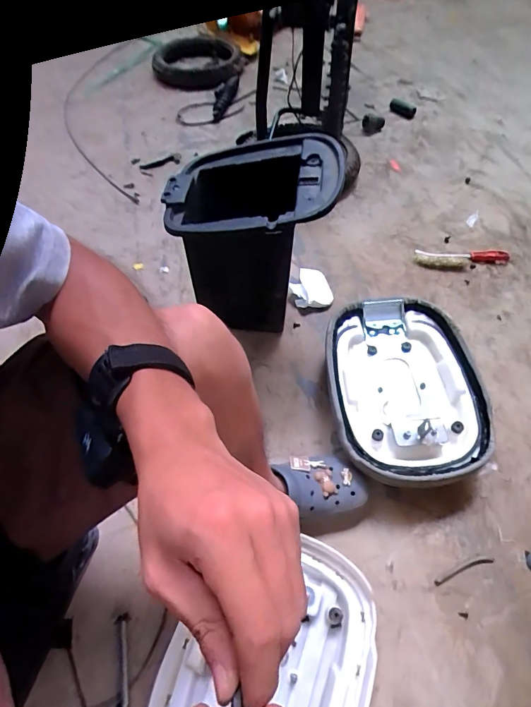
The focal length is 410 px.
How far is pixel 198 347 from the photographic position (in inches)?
13.97

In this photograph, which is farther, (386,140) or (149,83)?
(149,83)

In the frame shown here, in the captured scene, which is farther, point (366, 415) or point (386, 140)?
point (386, 140)

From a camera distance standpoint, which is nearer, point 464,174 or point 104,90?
point 464,174

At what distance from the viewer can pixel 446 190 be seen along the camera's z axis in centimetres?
107.8

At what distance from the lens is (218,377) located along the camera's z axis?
1.206 feet

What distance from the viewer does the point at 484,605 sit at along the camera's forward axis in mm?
630

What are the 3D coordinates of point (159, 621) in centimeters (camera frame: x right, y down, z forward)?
(-16.1, 40.9, 62.7)

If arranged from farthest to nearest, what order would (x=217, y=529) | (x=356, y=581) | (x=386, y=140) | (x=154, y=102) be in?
(x=154, y=102) > (x=386, y=140) > (x=356, y=581) > (x=217, y=529)

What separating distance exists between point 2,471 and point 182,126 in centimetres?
120.9

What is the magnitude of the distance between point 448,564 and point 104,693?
0.543 m

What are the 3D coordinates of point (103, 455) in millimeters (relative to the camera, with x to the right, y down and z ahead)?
(-111, 70, 281)

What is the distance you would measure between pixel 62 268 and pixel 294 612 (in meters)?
0.286

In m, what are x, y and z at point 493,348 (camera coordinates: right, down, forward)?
(0.490, -0.011, 0.886)

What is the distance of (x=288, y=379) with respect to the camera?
0.835 metres

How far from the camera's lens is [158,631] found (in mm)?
620

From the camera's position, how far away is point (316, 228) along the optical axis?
1.070 metres

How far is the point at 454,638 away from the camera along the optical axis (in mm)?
609

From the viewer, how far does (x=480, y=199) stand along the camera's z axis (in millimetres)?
1101

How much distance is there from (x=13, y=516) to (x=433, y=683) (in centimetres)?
59.8

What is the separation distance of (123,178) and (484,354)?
1044 millimetres

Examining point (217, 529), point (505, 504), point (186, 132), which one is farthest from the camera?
point (186, 132)

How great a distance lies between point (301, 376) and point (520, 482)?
43.9 centimetres
